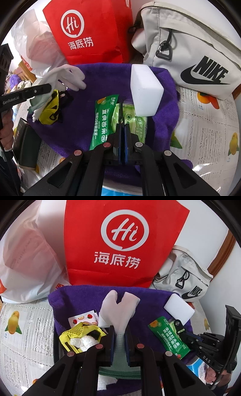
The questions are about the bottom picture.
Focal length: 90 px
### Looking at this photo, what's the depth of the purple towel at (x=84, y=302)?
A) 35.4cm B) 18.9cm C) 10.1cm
B

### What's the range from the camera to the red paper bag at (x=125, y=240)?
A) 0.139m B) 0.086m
A

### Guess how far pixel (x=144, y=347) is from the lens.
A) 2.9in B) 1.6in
A

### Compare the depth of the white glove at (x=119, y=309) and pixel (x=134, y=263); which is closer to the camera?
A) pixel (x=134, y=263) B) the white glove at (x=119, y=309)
B

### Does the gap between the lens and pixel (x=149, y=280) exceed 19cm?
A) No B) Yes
B

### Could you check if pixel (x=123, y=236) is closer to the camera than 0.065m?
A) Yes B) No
B

